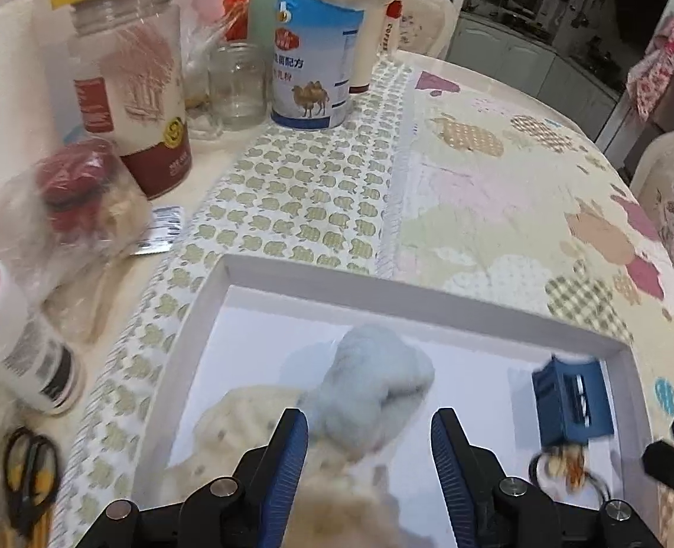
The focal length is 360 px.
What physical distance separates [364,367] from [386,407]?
35mm

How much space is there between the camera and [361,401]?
159 mm

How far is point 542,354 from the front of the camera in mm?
251

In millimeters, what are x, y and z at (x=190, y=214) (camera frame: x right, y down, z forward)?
(-136, -58, 316)

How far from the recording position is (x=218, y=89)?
395 millimetres

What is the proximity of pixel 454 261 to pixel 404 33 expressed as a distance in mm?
1246

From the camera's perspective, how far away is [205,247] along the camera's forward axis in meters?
0.288

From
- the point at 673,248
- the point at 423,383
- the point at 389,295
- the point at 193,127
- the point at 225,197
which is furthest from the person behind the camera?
the point at 673,248

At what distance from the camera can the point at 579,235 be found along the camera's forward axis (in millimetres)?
370

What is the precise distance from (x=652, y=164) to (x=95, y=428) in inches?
45.98

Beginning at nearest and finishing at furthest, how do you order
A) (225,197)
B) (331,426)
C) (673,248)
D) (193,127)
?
(331,426) → (225,197) → (193,127) → (673,248)

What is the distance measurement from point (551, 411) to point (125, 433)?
282mm

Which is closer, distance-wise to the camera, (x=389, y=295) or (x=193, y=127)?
(x=389, y=295)

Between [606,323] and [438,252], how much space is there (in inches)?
7.36

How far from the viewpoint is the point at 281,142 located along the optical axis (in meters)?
0.403

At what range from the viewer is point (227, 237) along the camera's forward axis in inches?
11.75

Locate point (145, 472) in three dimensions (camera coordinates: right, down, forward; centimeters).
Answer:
(-10.5, 9.9, 15.2)

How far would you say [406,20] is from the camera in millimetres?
1112

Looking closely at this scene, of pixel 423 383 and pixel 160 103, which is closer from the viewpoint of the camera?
pixel 423 383

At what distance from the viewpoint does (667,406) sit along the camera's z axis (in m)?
0.228

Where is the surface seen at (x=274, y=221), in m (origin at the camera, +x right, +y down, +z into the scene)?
(-0.055, -0.046, 0.315)

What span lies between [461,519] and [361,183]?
1.087 feet

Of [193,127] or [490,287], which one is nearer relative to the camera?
[490,287]
